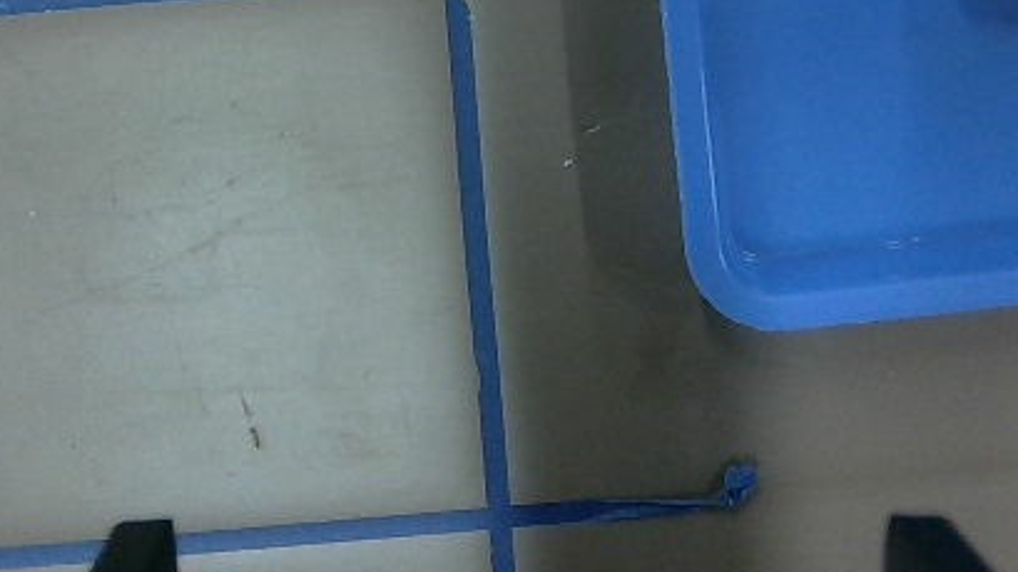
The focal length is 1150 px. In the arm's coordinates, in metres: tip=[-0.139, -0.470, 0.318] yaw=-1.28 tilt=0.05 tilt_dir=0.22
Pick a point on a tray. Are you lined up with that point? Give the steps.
Tray: pixel (939, 287)
Where the gripper would land: (480, 206)
Gap right in the image ≈ 0.178 m
Gap up in the image ≈ -0.031 m
Image right, in the arm's axes = (cos(yaw), sin(yaw)) = (cos(-1.28), sin(-1.28)) = (0.287, -0.958)
Image up, in the arm's axes = (-sin(yaw), cos(yaw)) = (0.958, 0.287)
Move = gap right × image right + gap up × image up = 0.178 × (0.287, -0.958) + (-0.031) × (0.958, 0.287) = (0.021, -0.179) m
Goal = tip + move = (-0.139, -0.470) + (0.021, -0.179) = (-0.118, -0.649) m
Distance to move = √(0.021² + (-0.179)²) = 0.180 m
Lined up (within 0.02 m)? 0.180 ≥ 0.02, so no
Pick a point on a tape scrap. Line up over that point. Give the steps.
Tape scrap: pixel (733, 481)
Where the gripper would land: (480, 206)
Gap right in the image ≈ 0.105 m
Gap up in the image ≈ -0.122 m
Image right, in the arm's axes = (cos(yaw), sin(yaw)) = (cos(-1.28), sin(-1.28)) = (0.287, -0.958)
Image up, in the arm's axes = (-sin(yaw), cos(yaw)) = (0.958, 0.287)
Move = gap right × image right + gap up × image up = 0.105 × (0.287, -0.958) + (-0.122) × (0.958, 0.287) = (-0.087, -0.136) m
Goal = tip + move = (-0.139, -0.470) + (-0.087, -0.136) = (-0.226, -0.606) m
Distance to move = √((-0.087)² + (-0.136)²) = 0.161 m
Lined up before the move (within 0.02 m)? 0.161 ≥ 0.02, so no
